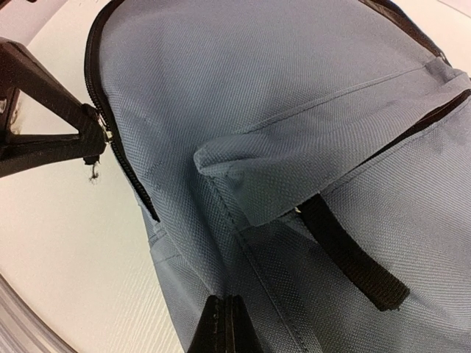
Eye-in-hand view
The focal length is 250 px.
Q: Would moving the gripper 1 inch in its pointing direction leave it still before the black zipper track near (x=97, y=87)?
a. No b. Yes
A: b
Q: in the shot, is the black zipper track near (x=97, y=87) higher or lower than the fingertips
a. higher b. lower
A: a
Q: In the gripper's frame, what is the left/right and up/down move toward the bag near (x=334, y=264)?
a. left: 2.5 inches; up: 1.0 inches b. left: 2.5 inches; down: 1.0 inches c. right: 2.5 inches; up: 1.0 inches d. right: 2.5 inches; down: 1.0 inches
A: d
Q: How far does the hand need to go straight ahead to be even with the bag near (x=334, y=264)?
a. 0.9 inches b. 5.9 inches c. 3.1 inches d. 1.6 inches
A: d
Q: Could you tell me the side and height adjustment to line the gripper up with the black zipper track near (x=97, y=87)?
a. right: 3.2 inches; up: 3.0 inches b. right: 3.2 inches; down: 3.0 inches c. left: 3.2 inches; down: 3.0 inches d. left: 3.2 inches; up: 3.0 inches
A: d
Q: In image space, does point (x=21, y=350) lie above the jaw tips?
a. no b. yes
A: a
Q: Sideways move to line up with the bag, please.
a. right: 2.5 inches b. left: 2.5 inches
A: a
